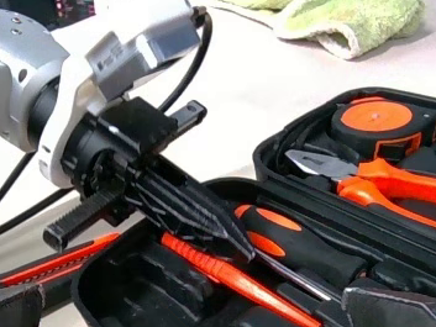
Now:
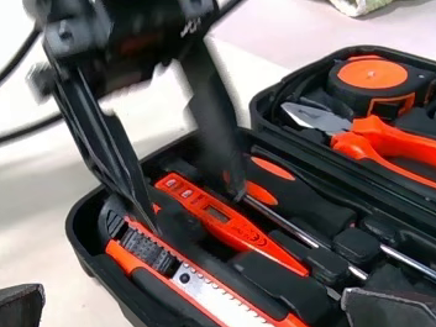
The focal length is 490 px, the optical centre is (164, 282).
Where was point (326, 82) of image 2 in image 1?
[330, 127]
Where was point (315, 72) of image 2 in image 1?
[318, 117]
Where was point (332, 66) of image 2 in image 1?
[335, 110]
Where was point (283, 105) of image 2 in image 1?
[287, 153]
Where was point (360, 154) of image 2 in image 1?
[367, 200]
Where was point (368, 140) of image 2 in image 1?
[375, 184]
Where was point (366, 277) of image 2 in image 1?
out of view
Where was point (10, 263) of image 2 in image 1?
out of view
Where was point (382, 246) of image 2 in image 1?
hidden
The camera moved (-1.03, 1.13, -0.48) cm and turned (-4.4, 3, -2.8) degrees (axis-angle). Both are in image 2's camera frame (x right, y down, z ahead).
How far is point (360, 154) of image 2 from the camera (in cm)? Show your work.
Match in image 1: (367, 200)
Lens distortion: small
Without the rotation = (367, 200) rotated by (4.4, -3, 2.8) degrees = (345, 172)
Shift in y = 172 - 154 = 18 px
Pixels from centre = 172 - 282 = -110 px
Depth = (focal length * move down - pixels from centre * move ahead) / shift = (490 * 1.13 - (-110) * (-0.48)) / 18 = (553.7 - 52.8) / 18 = 500.9 / 18 = 27.8 cm
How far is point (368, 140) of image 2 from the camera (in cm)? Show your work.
Match in image 1: (375, 184)
Lens distortion: small
Without the rotation = (375, 184) rotated by (4.4, -3, 2.8) degrees = (354, 157)
Shift in y = 157 - 140 = 17 px
Pixels from centre = 157 - 282 = -125 px
Depth = (focal length * move down - pixels from centre * move ahead) / shift = (490 * 1.13 - (-125) * (-0.48)) / 17 = (553.7 - 60) / 17 = 493.7 / 17 = 29.0 cm
